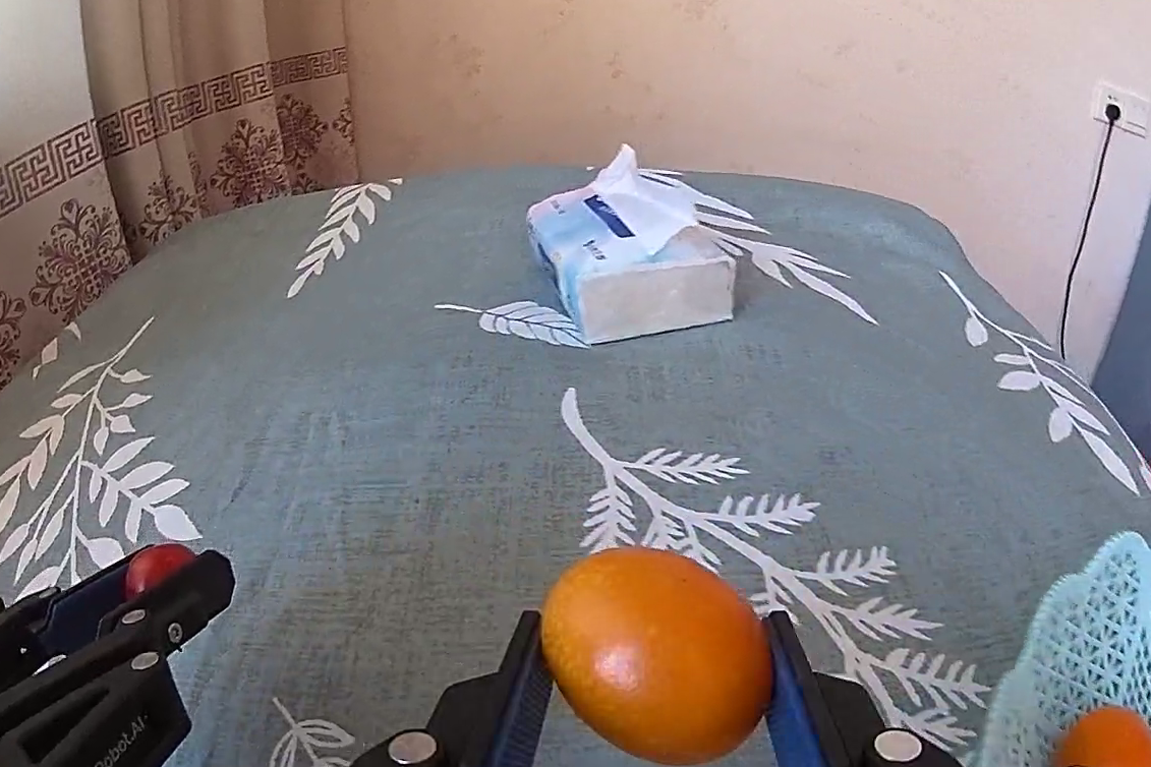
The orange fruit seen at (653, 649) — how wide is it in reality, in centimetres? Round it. 4 centimetres
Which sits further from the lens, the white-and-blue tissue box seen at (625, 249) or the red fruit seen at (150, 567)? the white-and-blue tissue box
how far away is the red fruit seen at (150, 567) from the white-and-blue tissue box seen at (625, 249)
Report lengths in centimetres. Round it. 27 centimetres
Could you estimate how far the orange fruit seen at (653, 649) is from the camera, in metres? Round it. 0.10 metres
